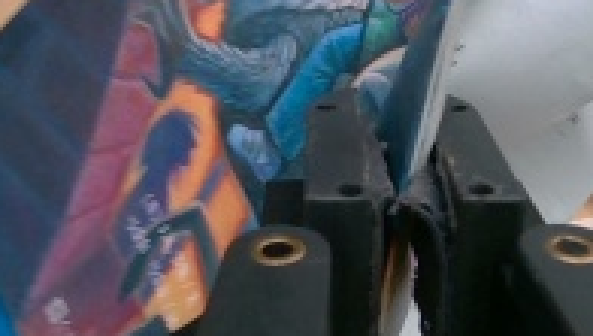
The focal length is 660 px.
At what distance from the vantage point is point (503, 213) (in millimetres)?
75

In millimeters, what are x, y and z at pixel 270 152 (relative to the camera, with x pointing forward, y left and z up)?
(138, 5, 3)

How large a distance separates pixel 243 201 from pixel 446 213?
66 mm

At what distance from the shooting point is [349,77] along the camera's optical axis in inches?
5.04

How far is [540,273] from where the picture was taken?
0.216ft

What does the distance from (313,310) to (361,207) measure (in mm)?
18

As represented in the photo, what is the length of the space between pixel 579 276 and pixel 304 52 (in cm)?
8.5

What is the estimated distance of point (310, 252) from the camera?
69mm

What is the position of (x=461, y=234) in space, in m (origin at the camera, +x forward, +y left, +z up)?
(0.075, -0.019, -0.008)

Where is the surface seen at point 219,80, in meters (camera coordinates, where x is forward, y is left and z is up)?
(0.157, 0.018, 0.021)

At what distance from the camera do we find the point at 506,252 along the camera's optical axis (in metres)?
0.076

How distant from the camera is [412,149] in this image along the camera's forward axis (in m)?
0.091

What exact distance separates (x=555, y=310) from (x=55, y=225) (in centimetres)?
15.8

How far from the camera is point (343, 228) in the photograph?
0.077 m

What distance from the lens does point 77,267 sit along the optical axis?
186mm

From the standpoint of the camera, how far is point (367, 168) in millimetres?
85
